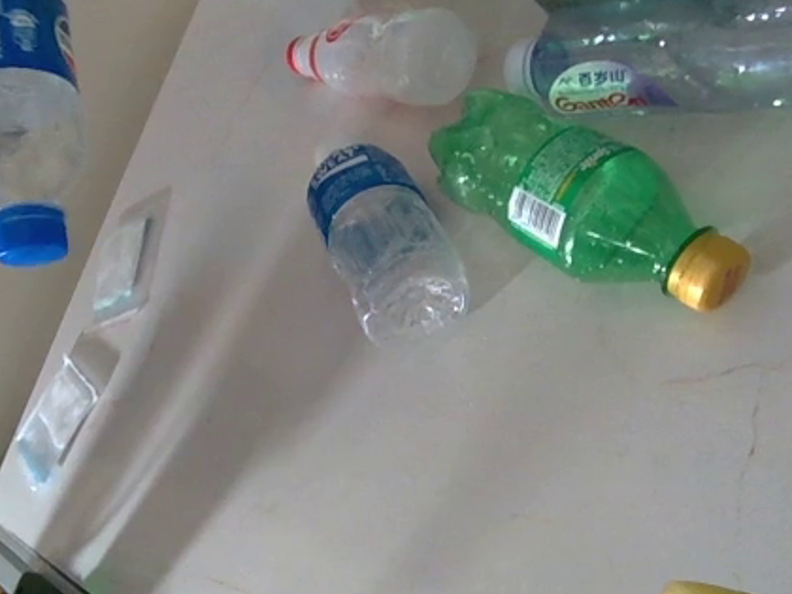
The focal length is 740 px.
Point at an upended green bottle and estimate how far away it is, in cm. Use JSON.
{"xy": [583, 198], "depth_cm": 31.3}
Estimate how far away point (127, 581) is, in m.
0.524
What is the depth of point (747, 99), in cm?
31.6
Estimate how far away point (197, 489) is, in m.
0.508
